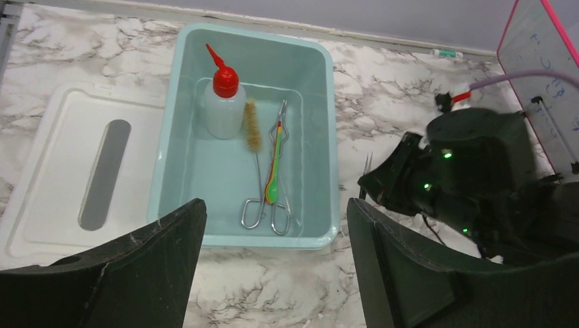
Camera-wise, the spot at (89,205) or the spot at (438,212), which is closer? The nearer one is the spot at (438,212).
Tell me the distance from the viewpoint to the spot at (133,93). That's 48.2 centimetres.
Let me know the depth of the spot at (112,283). It's roughly 6.9 centimetres from the lens.
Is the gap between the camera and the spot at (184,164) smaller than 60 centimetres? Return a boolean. true
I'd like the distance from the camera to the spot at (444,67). Approximately 68.6 centimetres.
